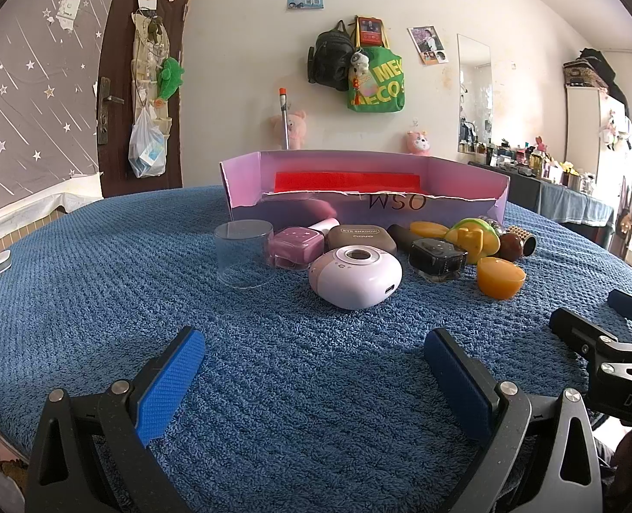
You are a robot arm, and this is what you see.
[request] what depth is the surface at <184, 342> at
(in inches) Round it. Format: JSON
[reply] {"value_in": 4}
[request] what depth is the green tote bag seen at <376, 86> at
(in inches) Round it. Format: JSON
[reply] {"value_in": 45}
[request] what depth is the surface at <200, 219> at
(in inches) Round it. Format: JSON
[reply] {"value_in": 11}
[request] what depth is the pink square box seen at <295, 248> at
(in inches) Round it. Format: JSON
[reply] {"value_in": 7}
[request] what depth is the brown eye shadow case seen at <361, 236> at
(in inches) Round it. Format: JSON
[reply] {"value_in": 7}
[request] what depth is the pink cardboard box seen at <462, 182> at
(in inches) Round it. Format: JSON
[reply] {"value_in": 14}
